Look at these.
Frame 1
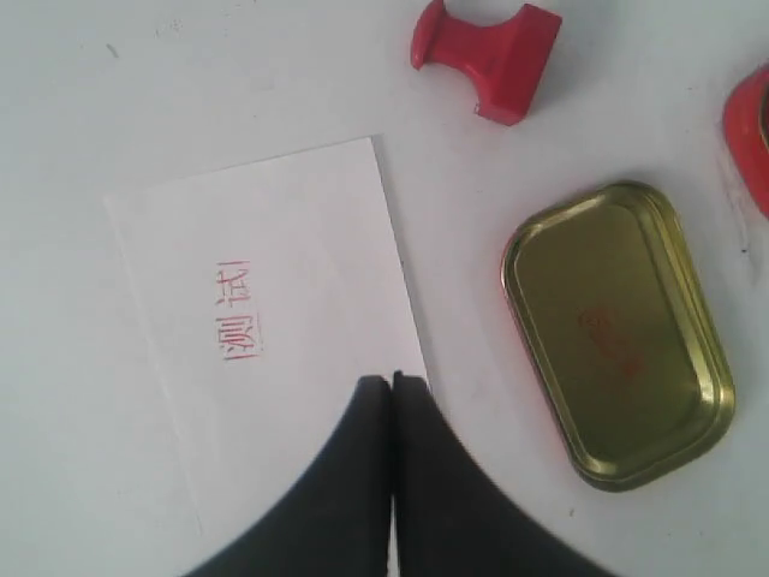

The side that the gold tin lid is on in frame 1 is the right.
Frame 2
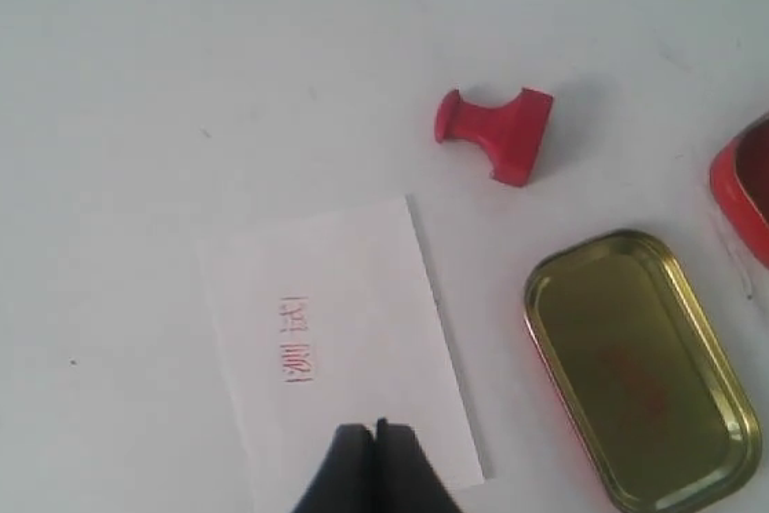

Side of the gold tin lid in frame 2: right.
